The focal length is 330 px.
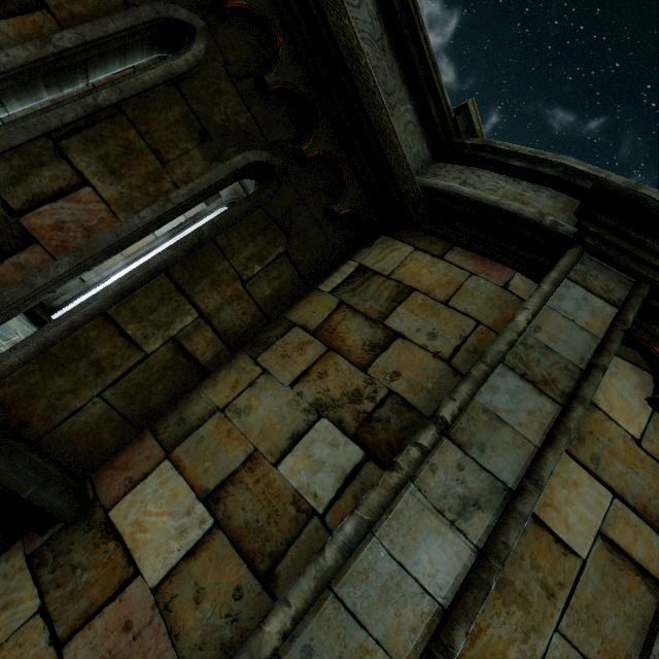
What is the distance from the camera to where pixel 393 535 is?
5.16 feet

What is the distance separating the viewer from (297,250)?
2.87 metres

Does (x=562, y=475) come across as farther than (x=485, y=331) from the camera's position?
No

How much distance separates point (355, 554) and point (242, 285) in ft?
6.46

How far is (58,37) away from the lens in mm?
1879

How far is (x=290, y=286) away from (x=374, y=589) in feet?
7.06

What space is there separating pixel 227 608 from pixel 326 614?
60cm

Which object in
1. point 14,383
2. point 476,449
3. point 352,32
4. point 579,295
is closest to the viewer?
point 476,449

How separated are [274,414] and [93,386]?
121cm

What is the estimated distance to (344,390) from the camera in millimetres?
2316

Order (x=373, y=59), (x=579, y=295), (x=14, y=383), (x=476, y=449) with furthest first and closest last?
(x=373, y=59) → (x=579, y=295) → (x=14, y=383) → (x=476, y=449)

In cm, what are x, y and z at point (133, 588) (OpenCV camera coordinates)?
(-107, 141, 179)

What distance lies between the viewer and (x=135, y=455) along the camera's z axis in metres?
2.25

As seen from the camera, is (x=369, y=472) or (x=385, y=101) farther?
(x=385, y=101)

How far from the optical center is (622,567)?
188cm

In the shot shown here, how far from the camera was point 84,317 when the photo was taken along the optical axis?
2092mm

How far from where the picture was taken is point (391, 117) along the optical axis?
3.13 meters

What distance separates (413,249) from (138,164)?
226 centimetres

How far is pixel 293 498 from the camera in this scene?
1947 mm

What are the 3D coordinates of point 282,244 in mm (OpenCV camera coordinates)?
(-397, -721, 2795)

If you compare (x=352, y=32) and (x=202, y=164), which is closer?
(x=202, y=164)

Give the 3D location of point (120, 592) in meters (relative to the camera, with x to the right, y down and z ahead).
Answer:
(-1.13, 1.43, 1.79)

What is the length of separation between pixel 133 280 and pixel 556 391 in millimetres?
2746
